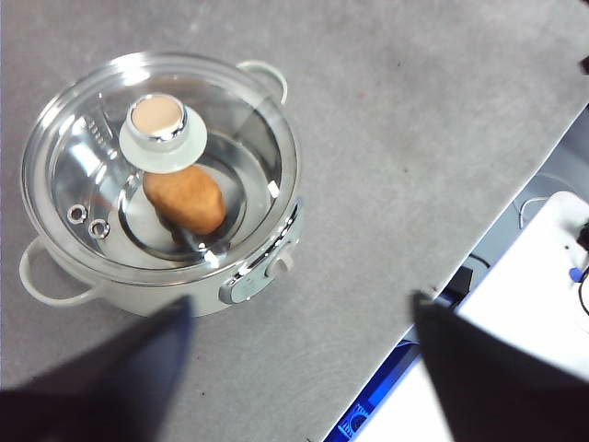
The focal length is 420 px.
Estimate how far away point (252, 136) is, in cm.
45.3
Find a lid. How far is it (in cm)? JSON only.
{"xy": [86, 203], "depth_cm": 40.9}
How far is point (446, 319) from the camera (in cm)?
10.9
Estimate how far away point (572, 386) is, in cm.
7.3
